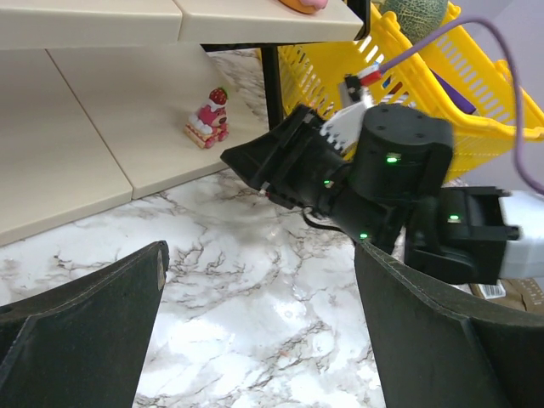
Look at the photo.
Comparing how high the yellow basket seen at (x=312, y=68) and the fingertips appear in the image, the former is higher.
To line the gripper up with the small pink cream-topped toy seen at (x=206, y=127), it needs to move 7.7 cm to the left.
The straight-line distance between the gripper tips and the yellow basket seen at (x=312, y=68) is 44.9 cm.
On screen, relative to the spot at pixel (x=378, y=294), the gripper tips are higher.
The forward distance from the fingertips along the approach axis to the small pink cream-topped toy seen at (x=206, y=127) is 26.1 cm.
